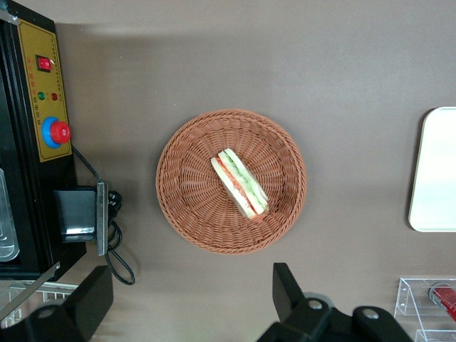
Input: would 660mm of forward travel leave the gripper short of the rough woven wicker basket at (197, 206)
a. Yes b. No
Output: b
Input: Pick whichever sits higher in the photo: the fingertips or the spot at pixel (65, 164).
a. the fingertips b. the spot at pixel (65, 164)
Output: b
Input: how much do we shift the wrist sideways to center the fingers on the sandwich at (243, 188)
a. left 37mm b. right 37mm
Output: b
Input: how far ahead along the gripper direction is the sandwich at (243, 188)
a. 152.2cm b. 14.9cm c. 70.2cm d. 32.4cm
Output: d
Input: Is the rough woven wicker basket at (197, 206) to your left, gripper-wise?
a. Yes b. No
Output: a
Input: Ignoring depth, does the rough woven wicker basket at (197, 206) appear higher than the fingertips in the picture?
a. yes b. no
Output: a
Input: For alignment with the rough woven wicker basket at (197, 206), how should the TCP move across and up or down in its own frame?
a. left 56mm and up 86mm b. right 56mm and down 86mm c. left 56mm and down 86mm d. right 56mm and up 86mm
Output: c
